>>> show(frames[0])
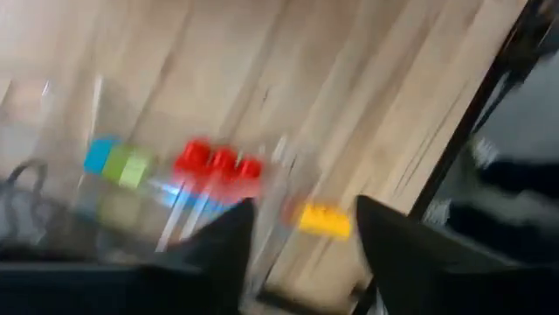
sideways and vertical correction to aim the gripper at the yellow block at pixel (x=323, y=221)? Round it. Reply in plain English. The in-plane displacement between the gripper axis and the yellow block at pixel (x=323, y=221) amounts to 0.04 metres right and 0.13 metres down.
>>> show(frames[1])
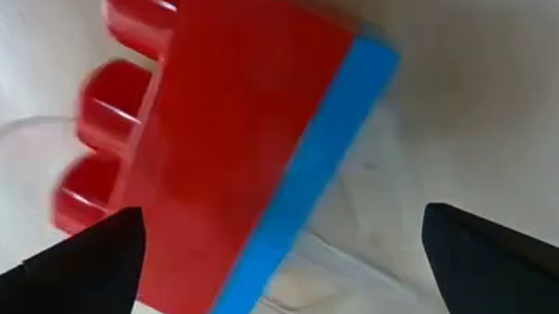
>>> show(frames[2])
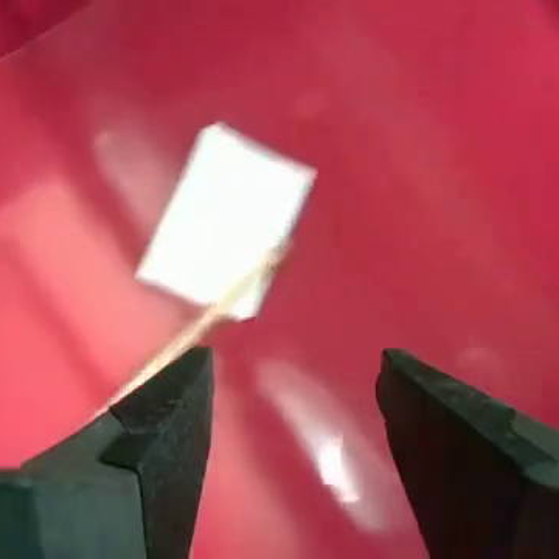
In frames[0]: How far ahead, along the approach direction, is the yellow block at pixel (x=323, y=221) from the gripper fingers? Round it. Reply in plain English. The forward distance from the fingertips along the approach axis to the yellow block at pixel (x=323, y=221) is 0.20 metres.
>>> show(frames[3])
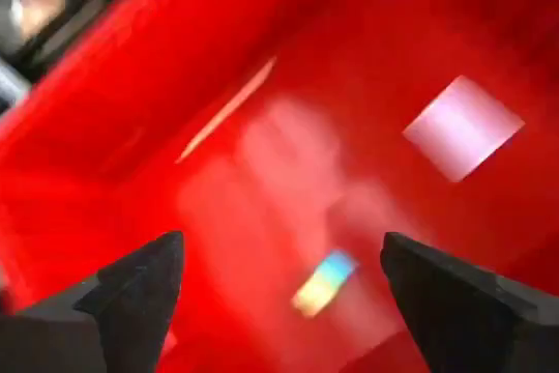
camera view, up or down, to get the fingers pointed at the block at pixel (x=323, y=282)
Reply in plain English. For the fingers to point right at the block at pixel (x=323, y=282), the wrist-cam view says move down.
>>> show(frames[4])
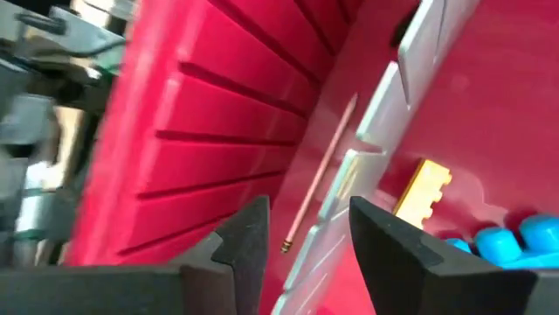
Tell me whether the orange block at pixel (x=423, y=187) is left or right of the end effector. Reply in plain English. To line up with the orange block at pixel (x=423, y=187), the gripper must shift right.
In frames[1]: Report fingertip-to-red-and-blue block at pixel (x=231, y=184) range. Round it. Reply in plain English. The Euclidean distance from the gripper fingertips to the red-and-blue block at pixel (x=231, y=184) is 0.02 metres.
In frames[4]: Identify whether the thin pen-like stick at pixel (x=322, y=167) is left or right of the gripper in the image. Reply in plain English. Aligning the TCP with the thin pen-like stick at pixel (x=322, y=167) requires a shift to the right.
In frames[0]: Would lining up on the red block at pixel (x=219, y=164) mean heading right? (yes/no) No
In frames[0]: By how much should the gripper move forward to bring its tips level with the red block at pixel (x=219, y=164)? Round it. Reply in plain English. The forward distance from the fingertips along the approach axis to the red block at pixel (x=219, y=164) is 0.22 metres.
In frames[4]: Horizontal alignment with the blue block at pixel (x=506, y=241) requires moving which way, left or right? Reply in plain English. With the gripper as reference, the blue block at pixel (x=506, y=241) sits to the right.
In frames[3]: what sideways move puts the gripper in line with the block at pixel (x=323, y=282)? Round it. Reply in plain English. Relative to the jaws, the side-to-side position of the block at pixel (x=323, y=282) is 0.07 metres right.
